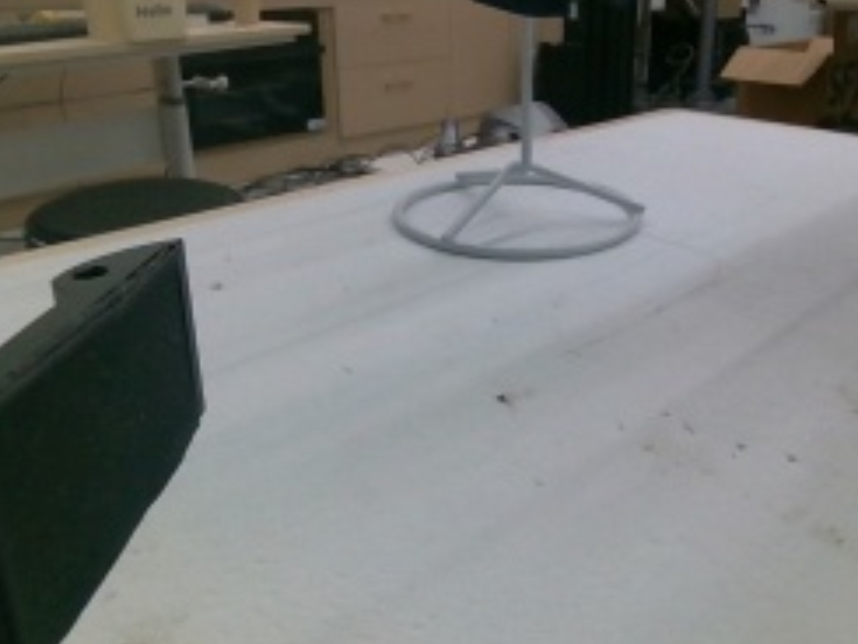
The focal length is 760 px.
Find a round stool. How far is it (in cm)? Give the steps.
Pixel: (124, 204)
Edge pixels: (25, 225), (214, 184)
Apparent span = √((214 − 25)² + (225 − 184)²) = 193 px
Physical span ≈ 28.3 cm
Distance = focal length × physical span ÷ apparent span = 760 × 28.3 ÷ 193 = 111.4 cm
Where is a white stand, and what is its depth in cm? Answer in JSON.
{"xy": [523, 173], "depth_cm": 47.2}
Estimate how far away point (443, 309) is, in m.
0.31
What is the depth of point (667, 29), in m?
3.56
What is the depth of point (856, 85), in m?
2.32
